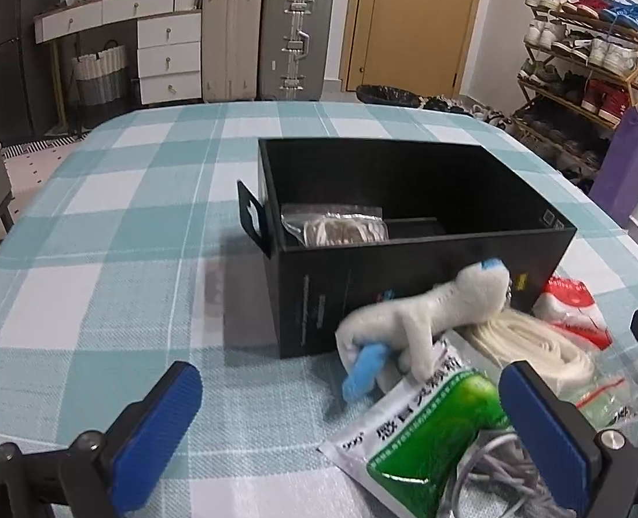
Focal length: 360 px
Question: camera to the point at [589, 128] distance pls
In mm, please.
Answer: 1216 mm.

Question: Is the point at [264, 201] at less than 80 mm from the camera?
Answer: No.

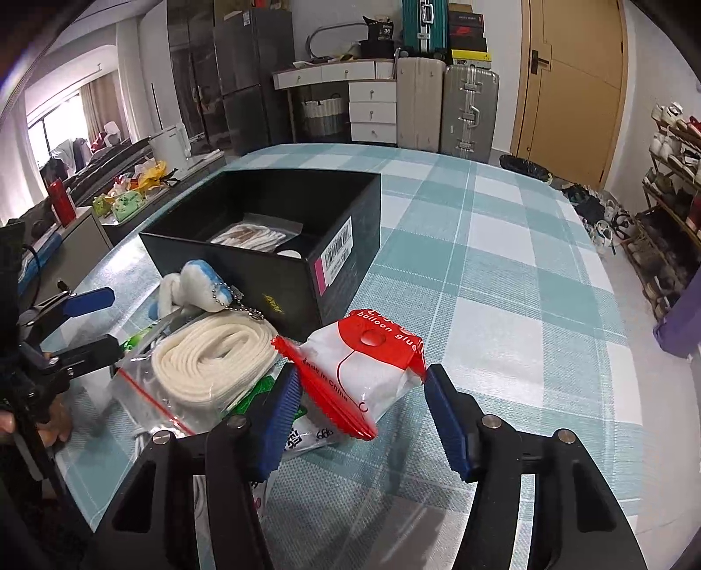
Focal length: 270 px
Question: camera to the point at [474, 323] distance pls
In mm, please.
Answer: 187 mm.

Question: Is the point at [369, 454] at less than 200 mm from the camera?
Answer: Yes.

